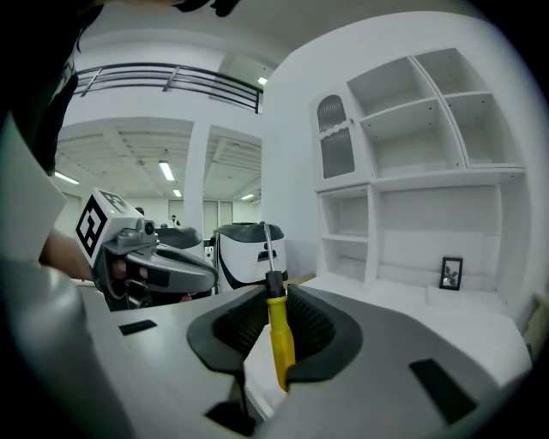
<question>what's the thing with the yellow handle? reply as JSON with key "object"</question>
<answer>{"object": "screwdriver"}</answer>
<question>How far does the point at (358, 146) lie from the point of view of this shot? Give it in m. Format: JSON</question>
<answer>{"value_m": 0.514}</answer>
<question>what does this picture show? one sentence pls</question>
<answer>A wide-angle view from a gripper holding a yellow-handled screwdriver in a white room, with a shelving unit on the right and a person's hand holding another device on the left.</answer>
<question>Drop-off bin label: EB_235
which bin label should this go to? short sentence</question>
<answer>It should go to the bin labelled EB_235.</answer>
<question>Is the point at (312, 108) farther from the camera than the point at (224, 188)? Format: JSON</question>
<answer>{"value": false}</answer>
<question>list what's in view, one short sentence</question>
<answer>There's a gripper holding a screwdriver, a second handheld device with a marker cube, a white shelving unit, a small framed picture and a black railing.</answer>
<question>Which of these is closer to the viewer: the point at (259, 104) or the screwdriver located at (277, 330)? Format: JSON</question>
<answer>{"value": "screwdriver located at (277, 330)"}</answer>
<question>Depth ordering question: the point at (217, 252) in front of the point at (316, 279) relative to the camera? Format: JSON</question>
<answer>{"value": false}</answer>
